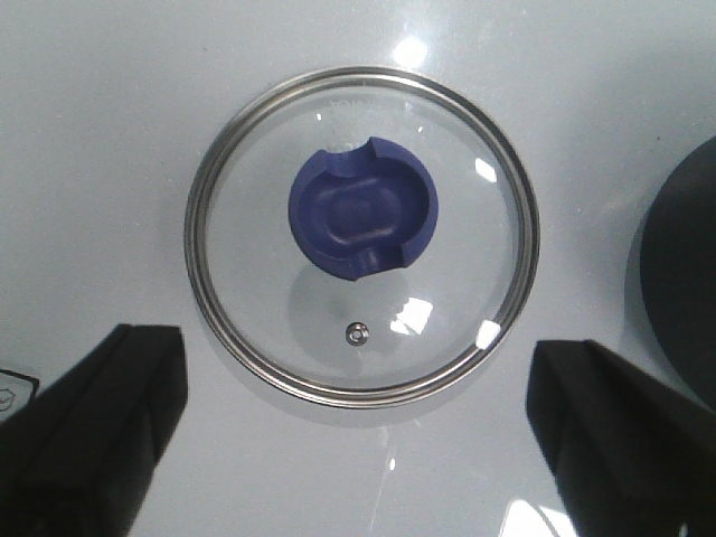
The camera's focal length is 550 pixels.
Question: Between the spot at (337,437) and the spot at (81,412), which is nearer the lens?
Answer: Going with the spot at (81,412).

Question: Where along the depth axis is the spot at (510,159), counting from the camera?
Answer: I'd estimate 11.2 inches.

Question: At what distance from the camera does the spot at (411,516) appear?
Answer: I'd say 10.3 inches.

